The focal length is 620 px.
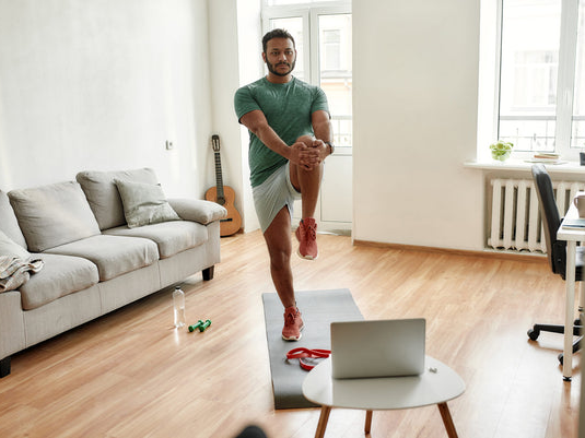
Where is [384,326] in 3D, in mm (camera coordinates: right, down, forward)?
(292, 340, 1955)

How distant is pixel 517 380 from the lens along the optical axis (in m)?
2.90

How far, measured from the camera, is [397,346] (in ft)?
6.50

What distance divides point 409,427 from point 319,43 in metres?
4.42

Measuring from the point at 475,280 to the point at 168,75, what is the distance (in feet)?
10.4

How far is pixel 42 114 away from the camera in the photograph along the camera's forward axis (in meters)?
4.30

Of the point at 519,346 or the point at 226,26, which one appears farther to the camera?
the point at 226,26

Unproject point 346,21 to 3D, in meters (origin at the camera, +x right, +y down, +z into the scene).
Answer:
(0.52, -1.92, 5.97)

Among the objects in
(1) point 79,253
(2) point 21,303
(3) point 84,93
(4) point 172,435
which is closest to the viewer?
(4) point 172,435

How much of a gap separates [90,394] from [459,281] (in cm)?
275

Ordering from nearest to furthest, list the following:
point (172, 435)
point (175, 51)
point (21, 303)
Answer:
point (172, 435) < point (21, 303) < point (175, 51)

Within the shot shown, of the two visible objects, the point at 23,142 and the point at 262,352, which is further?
the point at 23,142

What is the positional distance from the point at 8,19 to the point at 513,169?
388cm

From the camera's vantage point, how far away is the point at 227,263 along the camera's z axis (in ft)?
16.9

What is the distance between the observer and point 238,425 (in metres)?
2.55

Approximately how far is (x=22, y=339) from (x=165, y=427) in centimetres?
106

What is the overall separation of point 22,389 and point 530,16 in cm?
454

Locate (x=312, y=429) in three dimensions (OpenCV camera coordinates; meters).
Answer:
(0.08, 0.86, 2.51)

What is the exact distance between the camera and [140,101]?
17.0 ft

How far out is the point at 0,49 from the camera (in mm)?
3989

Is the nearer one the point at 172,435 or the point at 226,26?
the point at 172,435

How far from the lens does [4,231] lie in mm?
3646

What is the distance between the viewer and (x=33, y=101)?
4.23 metres
